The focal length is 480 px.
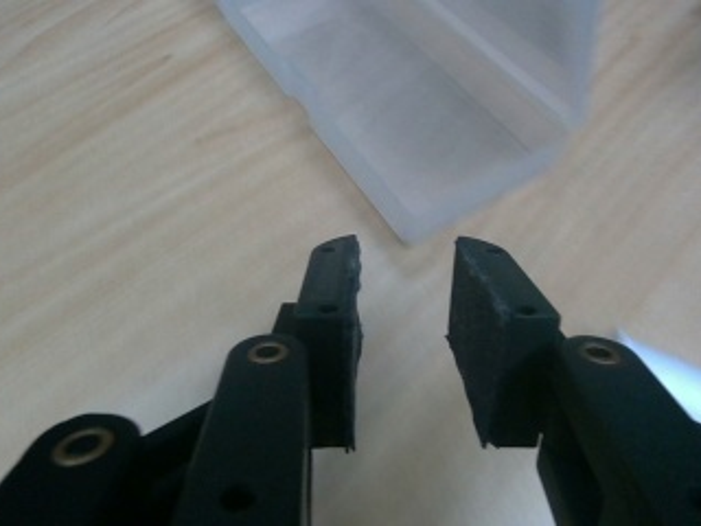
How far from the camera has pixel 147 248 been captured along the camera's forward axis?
0.567ft

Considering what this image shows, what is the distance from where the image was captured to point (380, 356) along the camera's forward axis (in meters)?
0.149

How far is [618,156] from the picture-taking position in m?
0.186

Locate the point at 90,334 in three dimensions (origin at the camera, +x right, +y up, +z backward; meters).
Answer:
(-0.085, -0.023, -0.157)

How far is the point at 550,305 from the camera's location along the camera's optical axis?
3.02 inches

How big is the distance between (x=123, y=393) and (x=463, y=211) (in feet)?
0.426

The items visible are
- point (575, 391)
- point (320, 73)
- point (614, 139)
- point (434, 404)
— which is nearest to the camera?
point (575, 391)

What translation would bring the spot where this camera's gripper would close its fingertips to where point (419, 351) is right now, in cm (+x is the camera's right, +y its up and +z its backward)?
(0.9, -2.1, -3.7)

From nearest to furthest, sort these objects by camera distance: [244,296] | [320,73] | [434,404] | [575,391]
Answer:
1. [575,391]
2. [434,404]
3. [244,296]
4. [320,73]

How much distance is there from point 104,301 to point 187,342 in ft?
0.115

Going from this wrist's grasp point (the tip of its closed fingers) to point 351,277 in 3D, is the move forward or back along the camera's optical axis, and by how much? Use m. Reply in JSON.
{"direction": "back", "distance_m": 0.020}

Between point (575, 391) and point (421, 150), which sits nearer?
point (575, 391)

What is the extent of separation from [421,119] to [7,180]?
17.1 cm

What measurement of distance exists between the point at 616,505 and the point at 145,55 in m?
0.252

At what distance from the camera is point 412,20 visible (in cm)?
23.4

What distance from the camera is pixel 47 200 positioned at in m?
0.186

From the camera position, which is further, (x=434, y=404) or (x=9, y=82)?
(x=9, y=82)

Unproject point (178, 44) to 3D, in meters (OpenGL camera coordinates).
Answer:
(-0.084, 0.106, -0.231)

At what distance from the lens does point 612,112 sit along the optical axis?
0.198 meters

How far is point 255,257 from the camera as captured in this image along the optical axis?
169 mm

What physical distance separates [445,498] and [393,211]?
0.317ft

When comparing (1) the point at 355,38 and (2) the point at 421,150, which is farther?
(1) the point at 355,38

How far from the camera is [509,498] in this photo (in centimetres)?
12.7

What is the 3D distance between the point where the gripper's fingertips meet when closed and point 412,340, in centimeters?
4.4

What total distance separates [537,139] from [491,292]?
0.440 ft

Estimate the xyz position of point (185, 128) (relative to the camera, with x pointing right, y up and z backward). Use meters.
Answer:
(-0.070, 0.057, -0.202)

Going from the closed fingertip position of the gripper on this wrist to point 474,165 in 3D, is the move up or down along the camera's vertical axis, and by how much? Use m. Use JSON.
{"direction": "up", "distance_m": 0.045}
